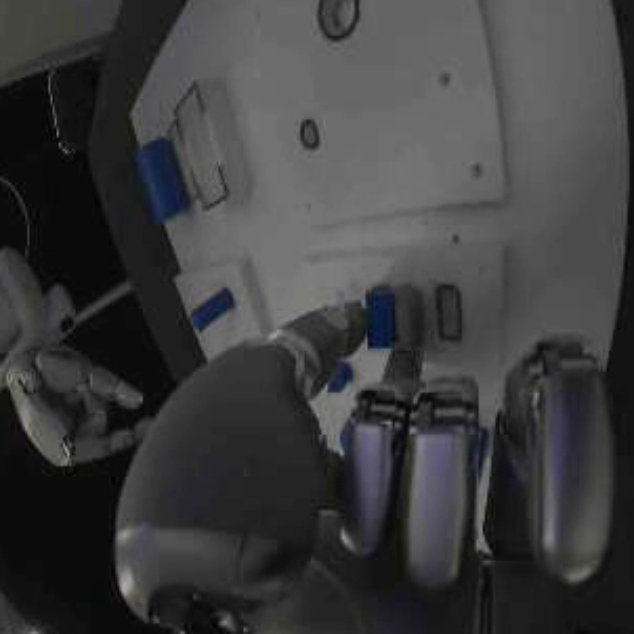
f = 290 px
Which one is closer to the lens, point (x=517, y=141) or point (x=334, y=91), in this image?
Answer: point (x=517, y=141)
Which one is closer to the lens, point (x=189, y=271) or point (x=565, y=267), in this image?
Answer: point (x=565, y=267)
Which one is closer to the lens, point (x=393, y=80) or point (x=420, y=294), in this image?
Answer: point (x=393, y=80)
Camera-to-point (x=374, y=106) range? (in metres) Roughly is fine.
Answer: 0.11
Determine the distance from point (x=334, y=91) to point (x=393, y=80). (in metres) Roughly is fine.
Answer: 0.03
